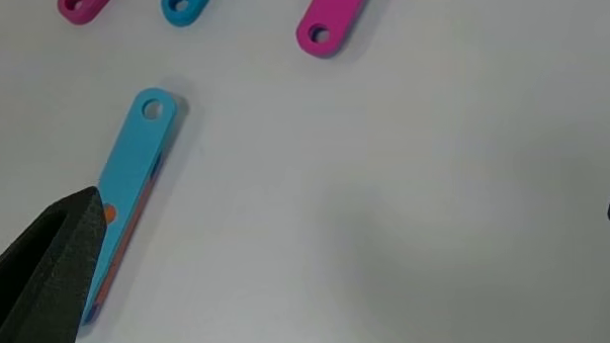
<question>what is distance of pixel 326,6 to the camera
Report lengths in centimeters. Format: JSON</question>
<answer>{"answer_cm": 30}</answer>
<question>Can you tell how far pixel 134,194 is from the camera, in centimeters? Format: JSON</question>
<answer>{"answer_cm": 28}</answer>
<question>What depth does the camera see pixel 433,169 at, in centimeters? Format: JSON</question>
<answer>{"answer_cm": 28}</answer>
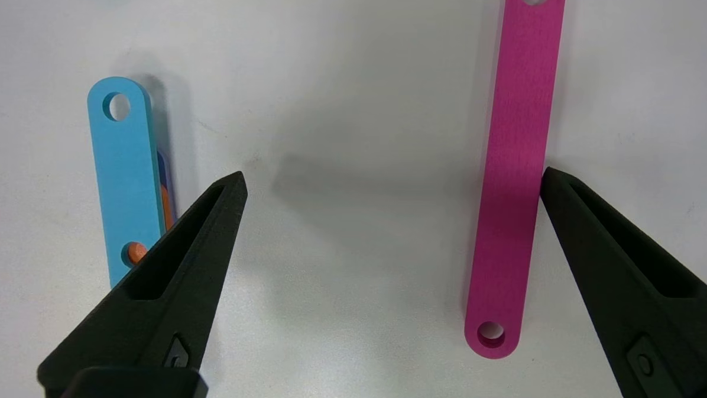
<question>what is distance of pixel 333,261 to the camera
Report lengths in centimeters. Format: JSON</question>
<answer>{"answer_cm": 14}</answer>
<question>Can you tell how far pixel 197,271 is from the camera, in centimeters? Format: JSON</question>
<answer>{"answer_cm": 9}</answer>
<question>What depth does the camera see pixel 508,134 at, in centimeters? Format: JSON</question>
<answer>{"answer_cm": 12}</answer>
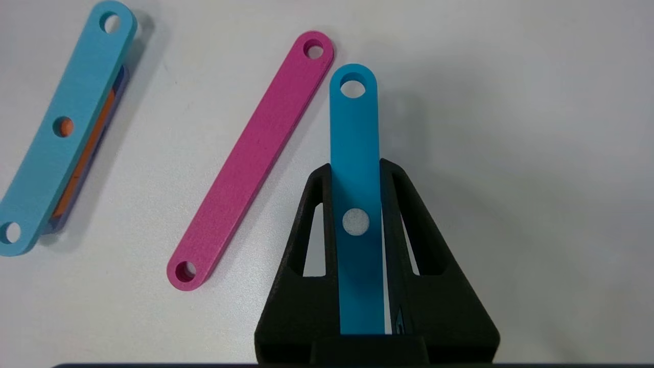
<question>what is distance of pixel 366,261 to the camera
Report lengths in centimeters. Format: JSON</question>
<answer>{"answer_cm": 12}</answer>
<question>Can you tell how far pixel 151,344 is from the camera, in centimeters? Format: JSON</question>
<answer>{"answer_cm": 15}</answer>
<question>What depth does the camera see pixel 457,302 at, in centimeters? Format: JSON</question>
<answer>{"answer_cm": 8}</answer>
